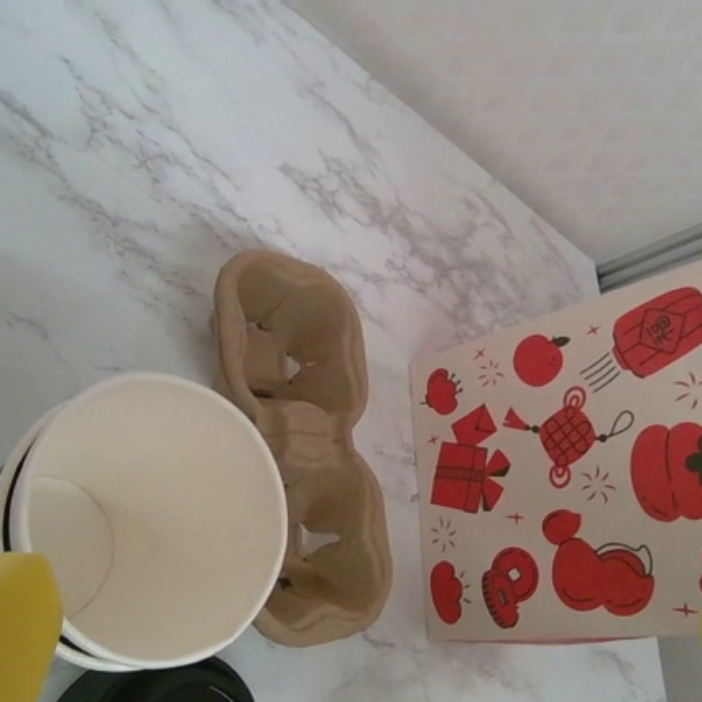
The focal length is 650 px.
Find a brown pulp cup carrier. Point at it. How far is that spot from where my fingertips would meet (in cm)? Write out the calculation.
Where the fingertips would meet: pixel (382, 592), depth ≈ 9.5 cm
Brown pulp cup carrier: pixel (288, 332), depth ≈ 41.0 cm
Ahead = object depth − fingertip depth = 41.0 − 9.5 = 31.5 cm
Right of the fingertips ≈ -5.7 cm
Down from the fingertips ≈ -6.7 cm
Distance = √(ahead² + right² + down²) = √(31.5² + (-5.7)² + (-6.7)²) = 32.7 cm
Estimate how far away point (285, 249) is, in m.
0.45
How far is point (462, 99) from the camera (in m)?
0.66
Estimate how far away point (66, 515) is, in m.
0.27
